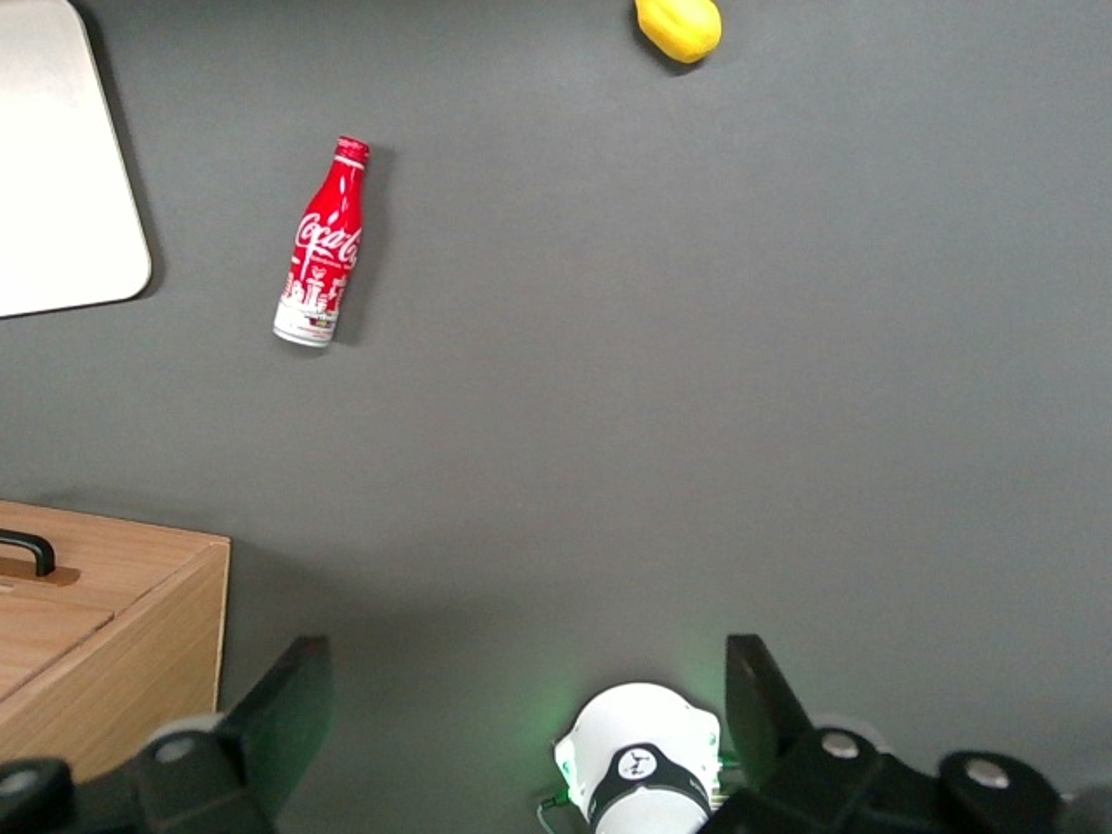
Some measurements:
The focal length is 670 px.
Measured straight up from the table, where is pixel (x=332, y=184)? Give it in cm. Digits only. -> 3.8
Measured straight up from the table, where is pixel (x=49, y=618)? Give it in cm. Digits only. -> 18.4
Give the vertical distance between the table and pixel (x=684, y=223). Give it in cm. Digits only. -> 0.0
